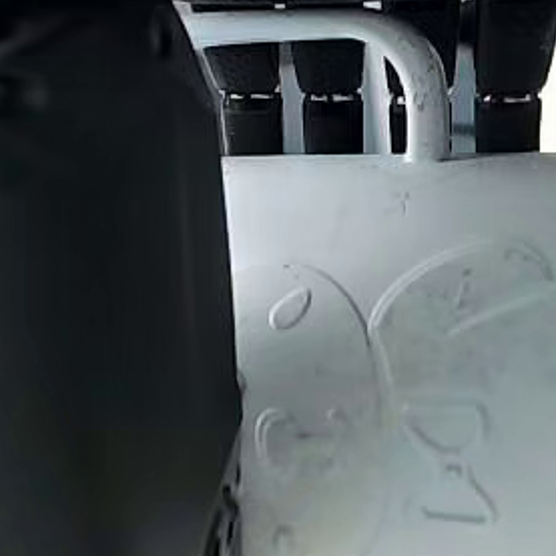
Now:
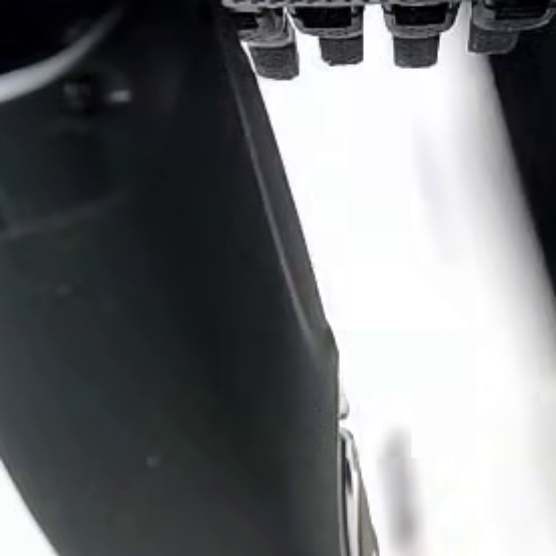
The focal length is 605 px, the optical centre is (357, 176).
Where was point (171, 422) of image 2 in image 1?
on the gripper
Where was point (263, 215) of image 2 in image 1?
on the gripper
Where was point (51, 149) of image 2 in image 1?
on the gripper
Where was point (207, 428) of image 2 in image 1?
on the gripper
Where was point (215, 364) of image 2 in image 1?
on the gripper
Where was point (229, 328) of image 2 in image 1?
on the gripper
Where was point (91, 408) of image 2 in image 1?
on the gripper
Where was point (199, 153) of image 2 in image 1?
on the gripper
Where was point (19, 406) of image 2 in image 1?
on the gripper
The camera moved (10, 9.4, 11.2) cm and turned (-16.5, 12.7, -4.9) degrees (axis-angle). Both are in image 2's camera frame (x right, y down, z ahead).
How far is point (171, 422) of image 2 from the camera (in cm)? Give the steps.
Match in image 1: it moves with the camera, so can't triangulate
Depth by eye ≈ 6.1 cm
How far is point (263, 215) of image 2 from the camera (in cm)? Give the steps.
Match in image 1: it moves with the camera, so can't triangulate
Depth by eye ≈ 6.4 cm
